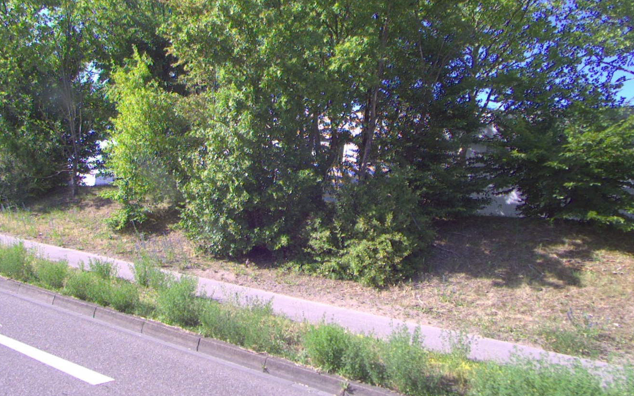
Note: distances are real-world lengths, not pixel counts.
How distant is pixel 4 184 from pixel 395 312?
1718cm

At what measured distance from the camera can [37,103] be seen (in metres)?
21.4

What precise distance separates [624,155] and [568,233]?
2351mm

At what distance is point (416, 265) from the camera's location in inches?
436

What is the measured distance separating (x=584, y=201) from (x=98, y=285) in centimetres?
1096

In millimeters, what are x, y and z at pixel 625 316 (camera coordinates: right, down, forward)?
(5518, 2080, 9074)

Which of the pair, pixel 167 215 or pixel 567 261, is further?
pixel 167 215

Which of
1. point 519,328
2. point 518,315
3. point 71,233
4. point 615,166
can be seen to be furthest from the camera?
point 71,233

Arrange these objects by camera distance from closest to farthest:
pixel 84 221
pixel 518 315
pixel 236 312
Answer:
pixel 236 312 → pixel 518 315 → pixel 84 221

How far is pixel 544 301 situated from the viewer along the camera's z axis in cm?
972

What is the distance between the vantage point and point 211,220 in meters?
11.5

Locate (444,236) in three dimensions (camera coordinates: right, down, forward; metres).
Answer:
(3.30, 0.99, 12.80)

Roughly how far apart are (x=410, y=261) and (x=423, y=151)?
4120 mm

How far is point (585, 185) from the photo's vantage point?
1101 centimetres

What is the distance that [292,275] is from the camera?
11223 mm

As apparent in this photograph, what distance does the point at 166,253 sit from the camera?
40.2ft

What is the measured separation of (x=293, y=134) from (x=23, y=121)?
51.4ft

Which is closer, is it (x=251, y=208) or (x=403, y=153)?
(x=251, y=208)

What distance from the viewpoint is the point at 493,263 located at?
37.0 ft

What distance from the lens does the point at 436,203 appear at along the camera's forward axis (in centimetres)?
1341

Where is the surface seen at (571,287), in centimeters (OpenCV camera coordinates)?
(510, 177, 1009)

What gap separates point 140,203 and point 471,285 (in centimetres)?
1078

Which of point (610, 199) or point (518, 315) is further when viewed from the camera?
point (610, 199)
